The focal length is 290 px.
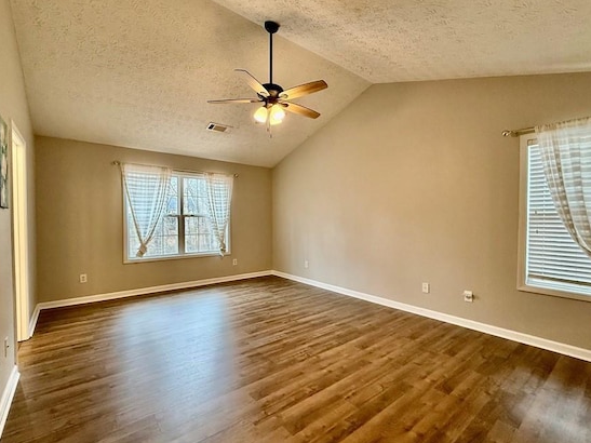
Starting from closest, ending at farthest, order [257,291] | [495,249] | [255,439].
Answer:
[255,439]
[495,249]
[257,291]

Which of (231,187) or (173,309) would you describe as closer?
(173,309)

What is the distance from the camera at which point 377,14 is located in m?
2.35

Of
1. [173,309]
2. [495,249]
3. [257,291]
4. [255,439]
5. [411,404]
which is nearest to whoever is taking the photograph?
[255,439]

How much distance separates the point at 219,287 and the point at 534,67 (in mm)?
5204

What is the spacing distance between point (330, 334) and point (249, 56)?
3303mm

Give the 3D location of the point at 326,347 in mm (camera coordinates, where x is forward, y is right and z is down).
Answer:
(2968, 316, 1275)

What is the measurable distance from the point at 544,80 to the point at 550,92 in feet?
0.47

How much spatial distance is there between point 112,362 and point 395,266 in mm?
3531

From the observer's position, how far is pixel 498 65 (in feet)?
9.53

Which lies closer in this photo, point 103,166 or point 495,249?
point 495,249

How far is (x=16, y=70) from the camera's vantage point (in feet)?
8.78

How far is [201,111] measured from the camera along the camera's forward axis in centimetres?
418

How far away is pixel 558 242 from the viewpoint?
2954 millimetres

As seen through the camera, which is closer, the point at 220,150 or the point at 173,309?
the point at 173,309

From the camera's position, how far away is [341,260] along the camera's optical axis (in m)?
4.99

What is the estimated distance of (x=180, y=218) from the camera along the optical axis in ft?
17.7

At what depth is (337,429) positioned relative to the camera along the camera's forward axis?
1.81 m

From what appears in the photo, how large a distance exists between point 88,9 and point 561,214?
15.2ft

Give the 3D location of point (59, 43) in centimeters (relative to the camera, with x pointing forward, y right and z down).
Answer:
(277, -223, -168)

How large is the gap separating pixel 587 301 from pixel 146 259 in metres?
5.70

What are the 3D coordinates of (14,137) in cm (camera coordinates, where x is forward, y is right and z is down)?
(260, -250, -74)

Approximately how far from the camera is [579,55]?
241cm
